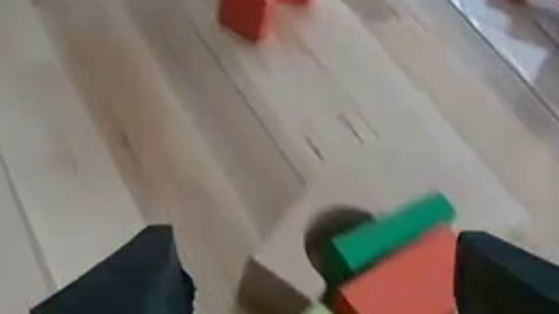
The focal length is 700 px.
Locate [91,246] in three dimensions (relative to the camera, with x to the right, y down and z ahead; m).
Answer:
(-0.077, 0.036, 0.285)

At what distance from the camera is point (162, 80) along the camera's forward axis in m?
0.352

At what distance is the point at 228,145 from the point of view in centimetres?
33.5

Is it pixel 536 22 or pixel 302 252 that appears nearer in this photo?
pixel 302 252

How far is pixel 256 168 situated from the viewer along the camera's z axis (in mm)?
330

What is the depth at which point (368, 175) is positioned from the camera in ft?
1.126

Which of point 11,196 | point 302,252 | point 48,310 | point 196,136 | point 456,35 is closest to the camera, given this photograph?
point 48,310

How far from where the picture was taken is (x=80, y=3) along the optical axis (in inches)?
14.76

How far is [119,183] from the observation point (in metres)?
0.307

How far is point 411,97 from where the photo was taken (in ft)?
1.267

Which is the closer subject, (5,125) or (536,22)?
(5,125)

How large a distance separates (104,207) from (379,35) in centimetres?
20.1

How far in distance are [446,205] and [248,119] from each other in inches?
4.18

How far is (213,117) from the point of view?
0.345 m

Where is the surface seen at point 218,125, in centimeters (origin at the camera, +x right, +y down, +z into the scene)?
(-3.0, -1.5, 34.2)

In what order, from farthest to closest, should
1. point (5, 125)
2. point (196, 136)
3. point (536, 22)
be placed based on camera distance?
point (536, 22)
point (196, 136)
point (5, 125)

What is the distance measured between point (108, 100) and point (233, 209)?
8.3cm

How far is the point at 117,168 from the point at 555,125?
0.245 meters

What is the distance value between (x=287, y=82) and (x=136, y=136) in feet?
0.292

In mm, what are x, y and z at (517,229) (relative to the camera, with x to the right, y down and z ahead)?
(115, 35, 343)

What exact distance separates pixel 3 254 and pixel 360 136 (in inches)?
7.05

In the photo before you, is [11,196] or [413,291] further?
[11,196]

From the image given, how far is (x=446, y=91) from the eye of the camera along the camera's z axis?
397mm
